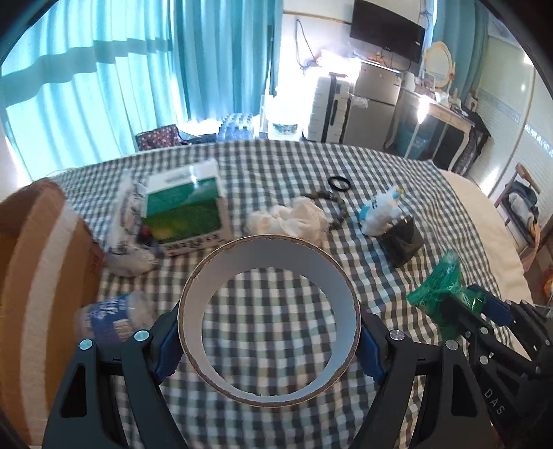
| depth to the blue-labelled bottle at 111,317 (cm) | 14.6 |
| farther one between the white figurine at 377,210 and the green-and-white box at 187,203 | white figurine |
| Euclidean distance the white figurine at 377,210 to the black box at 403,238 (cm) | 4.9 |
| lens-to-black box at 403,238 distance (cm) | 22.7 |
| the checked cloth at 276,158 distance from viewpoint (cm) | 35.1 |
